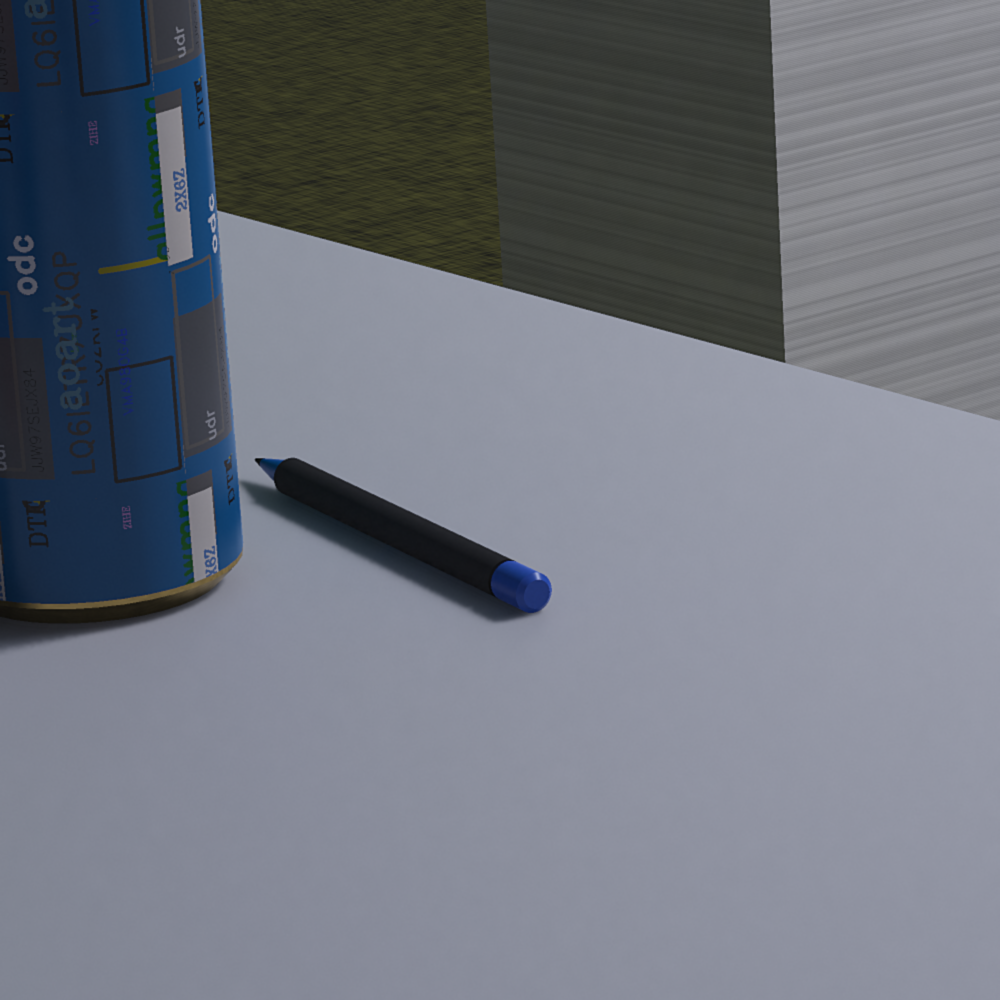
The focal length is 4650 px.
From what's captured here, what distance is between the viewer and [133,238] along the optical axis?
78.2 cm

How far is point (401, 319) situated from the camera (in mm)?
984

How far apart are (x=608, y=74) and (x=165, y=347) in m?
0.968

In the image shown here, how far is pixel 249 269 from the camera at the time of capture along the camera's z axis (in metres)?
1.033

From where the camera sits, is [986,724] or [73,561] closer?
[986,724]

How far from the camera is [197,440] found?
2.623ft

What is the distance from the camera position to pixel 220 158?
4313mm

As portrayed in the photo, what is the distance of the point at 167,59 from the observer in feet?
2.559

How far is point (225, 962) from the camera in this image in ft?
2.146

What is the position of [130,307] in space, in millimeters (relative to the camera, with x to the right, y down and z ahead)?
(-62, -33, 784)

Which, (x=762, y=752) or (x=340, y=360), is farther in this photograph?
(x=340, y=360)

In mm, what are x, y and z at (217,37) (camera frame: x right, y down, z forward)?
(-295, -484, 4856)

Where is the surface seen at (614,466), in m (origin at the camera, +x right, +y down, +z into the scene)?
(0.022, -0.006, 0.873)

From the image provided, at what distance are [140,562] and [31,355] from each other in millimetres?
41

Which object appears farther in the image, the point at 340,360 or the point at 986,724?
the point at 340,360

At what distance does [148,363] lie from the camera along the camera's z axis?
2.588ft

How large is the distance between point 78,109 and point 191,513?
7.5 cm

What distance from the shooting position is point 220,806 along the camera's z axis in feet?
2.340

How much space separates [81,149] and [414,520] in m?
0.096

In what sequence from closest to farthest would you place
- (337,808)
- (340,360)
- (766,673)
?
(337,808) → (766,673) → (340,360)

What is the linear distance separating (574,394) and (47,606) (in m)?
0.159

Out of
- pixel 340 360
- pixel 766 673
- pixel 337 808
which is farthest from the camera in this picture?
pixel 340 360

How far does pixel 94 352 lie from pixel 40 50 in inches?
2.07
